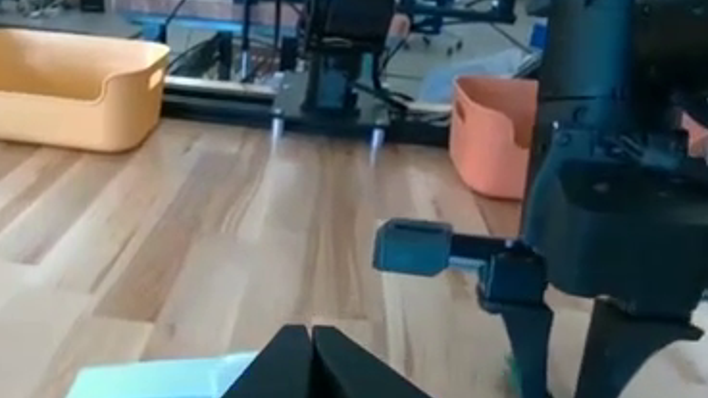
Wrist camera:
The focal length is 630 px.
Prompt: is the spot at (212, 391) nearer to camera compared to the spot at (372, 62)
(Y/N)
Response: Y.

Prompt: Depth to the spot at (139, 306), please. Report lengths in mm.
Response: 348 mm.

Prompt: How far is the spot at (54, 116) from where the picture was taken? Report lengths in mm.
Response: 534 mm.

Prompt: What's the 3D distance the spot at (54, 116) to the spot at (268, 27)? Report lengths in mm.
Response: 1222 mm.

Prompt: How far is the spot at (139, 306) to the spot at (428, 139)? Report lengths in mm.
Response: 417 mm.

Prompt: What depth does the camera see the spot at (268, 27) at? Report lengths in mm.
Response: 1694 mm.

